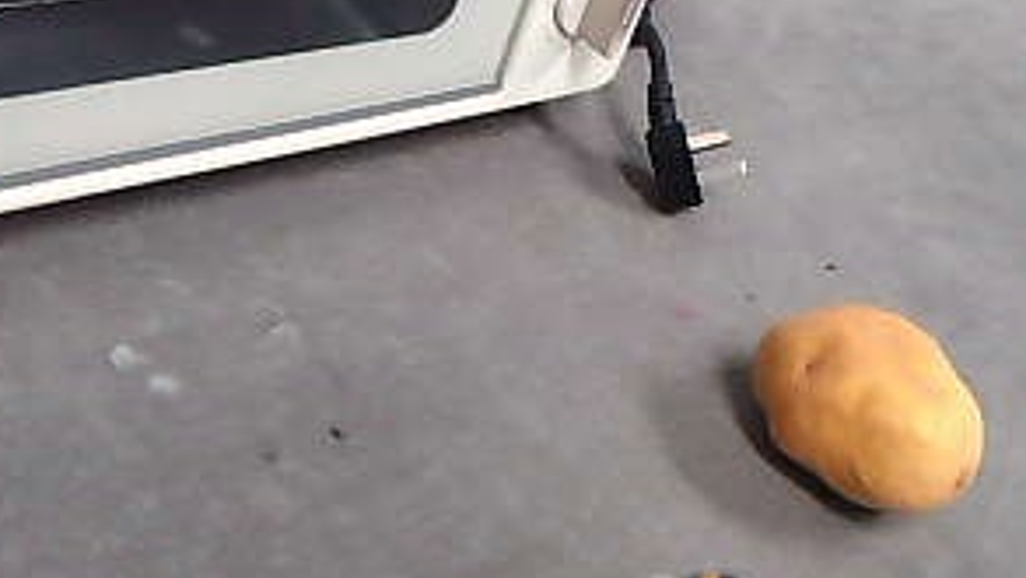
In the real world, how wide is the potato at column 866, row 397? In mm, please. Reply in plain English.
Around 88 mm across.
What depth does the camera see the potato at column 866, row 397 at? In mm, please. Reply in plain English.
Estimated at 544 mm.
